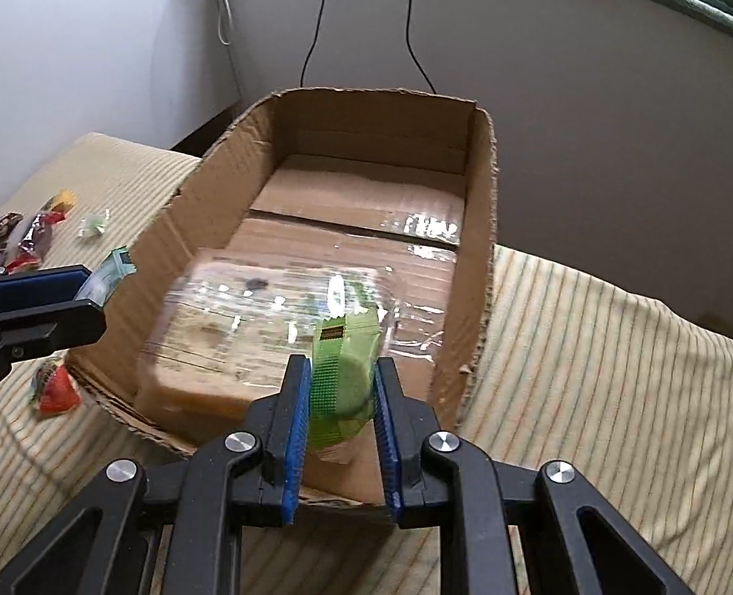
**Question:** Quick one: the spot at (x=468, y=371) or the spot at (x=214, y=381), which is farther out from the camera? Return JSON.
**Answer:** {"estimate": "spot at (x=214, y=381)"}

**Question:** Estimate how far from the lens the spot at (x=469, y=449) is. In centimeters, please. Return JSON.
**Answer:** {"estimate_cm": 8.0}

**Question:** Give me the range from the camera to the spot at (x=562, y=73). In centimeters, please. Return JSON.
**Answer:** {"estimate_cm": 37.5}

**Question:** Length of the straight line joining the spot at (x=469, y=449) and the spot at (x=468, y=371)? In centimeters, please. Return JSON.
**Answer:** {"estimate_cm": 5.5}

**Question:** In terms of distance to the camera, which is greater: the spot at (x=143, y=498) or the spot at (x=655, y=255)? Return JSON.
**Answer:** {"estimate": "spot at (x=655, y=255)"}

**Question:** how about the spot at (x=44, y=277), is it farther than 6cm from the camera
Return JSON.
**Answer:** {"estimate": true}

